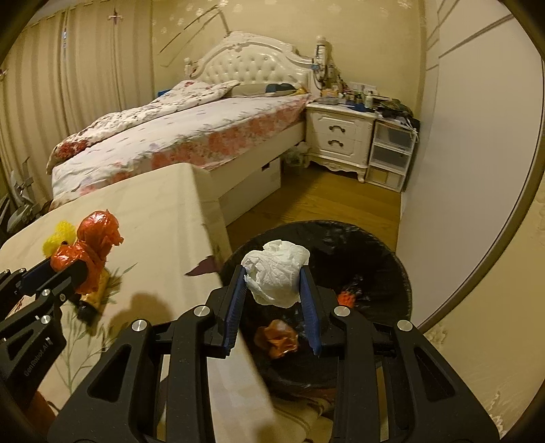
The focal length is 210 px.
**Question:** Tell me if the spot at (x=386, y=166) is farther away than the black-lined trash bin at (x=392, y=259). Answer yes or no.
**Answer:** yes

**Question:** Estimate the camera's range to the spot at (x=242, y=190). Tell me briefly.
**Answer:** 45.7 inches, roughly.

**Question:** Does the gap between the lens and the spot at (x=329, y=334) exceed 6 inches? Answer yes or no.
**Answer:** no

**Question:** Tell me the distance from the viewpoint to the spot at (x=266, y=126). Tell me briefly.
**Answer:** Around 43.2 inches.

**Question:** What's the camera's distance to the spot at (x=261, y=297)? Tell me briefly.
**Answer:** Around 4.5 inches.

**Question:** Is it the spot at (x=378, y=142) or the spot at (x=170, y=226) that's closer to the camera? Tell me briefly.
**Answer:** The spot at (x=170, y=226), by the look of it.

